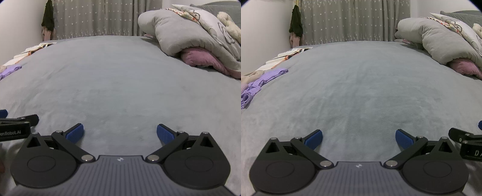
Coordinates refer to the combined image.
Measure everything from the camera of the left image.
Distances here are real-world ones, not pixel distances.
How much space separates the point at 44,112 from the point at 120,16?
2282 millimetres

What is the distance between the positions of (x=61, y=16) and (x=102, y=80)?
8.332 feet

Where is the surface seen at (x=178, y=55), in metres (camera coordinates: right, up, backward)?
(0.289, 0.218, -0.478)

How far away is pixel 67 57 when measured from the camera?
1.394 ft

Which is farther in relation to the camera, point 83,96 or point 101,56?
point 101,56

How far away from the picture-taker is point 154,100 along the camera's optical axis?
0.659 ft

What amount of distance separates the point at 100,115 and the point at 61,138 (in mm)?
97

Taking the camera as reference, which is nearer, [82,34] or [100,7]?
[100,7]

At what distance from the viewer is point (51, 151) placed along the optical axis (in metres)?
0.055

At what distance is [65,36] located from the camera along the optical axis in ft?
6.393

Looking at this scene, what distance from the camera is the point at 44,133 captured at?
0.132m

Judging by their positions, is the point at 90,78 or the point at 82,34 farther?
the point at 82,34

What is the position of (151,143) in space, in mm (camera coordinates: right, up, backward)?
(39, -56, -131)

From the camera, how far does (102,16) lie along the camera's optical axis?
1.752 m

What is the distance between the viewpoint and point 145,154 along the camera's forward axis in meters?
0.119

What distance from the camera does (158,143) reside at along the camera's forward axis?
5.15 inches

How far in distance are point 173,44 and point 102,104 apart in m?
0.448
